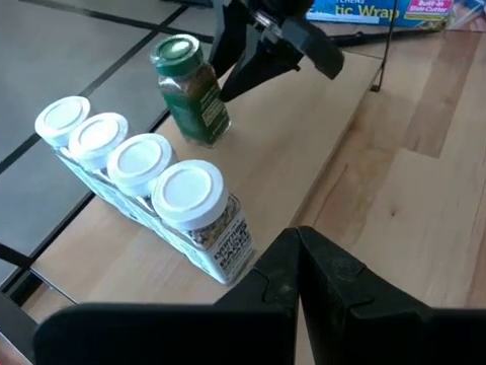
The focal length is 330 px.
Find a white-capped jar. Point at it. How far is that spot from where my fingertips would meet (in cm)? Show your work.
Where the fingertips would meet: at (293, 242), depth ≈ 11.0 cm
White-capped jar: at (196, 207), depth ≈ 18.8 cm
Ahead = object depth - fingertip depth = 18.8 - 11.0 = 7.8 cm
Right of the fingertips ≈ -4.8 cm
Down from the fingertips ≈ -0.6 cm
Straight-line distance = √(ahead² + right² + down²) = √(7.8² + (-4.8)² + (-0.6)²) = 9.2 cm
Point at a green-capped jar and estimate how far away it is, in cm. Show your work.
Position in the image: (187, 81)
Opposite edges: (170, 36), (212, 146)
Span in pixels = √((212 - 170)² + (146 - 36)²) = 118 px
True span ≈ 11.3 cm
Depth = focal length × true span / span in pixels = 330 × 11.3 / 118 = 31.6 cm
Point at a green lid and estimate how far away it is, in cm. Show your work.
Position in the image: (176, 56)
Opposite edges: (152, 61), (200, 49)
Span in pixels = √((200 - 152)² + (61 - 49)²) = 49 px
True span ≈ 4.2 cm
Depth = focal length × true span / span in pixels = 330 × 4.2 / 49 = 28.3 cm
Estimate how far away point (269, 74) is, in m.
0.308
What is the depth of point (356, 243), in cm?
32.1
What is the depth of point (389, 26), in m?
0.515
